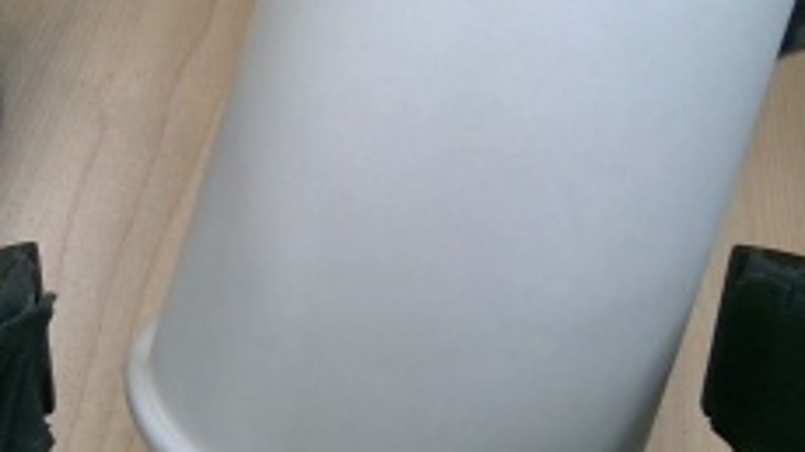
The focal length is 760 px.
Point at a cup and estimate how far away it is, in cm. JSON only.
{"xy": [488, 201], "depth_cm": 6.2}
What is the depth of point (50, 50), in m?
0.212
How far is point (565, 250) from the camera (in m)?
0.062
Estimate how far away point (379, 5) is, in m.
0.064
